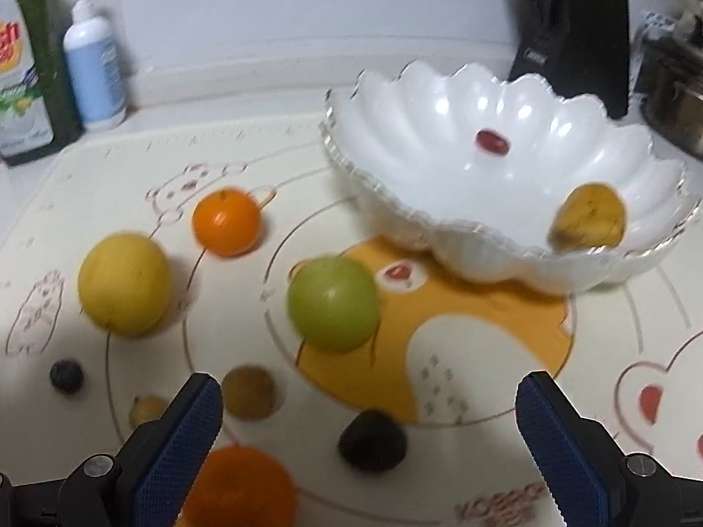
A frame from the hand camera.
Prompt: So which is further, the green apple or the brownish-yellow fruit at [589, 217]?
Response: brownish-yellow fruit

Prompt: hey which is further back, the black knife block or the white bowl
Response: black knife block

Prompt: the green apple, width
Measure in metres.
Response: 0.05

Prompt: Along the viewing direction, how far away is the small dark berry? Measure in metres.
Response: 0.18

